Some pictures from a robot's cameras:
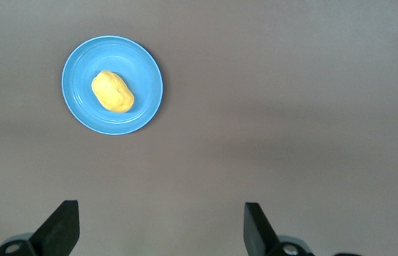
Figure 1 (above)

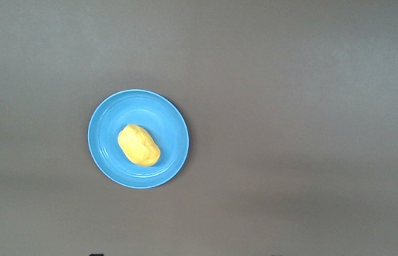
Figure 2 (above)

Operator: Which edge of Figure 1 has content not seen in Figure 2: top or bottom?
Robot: Bottom
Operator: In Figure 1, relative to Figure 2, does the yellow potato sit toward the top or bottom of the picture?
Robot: Top
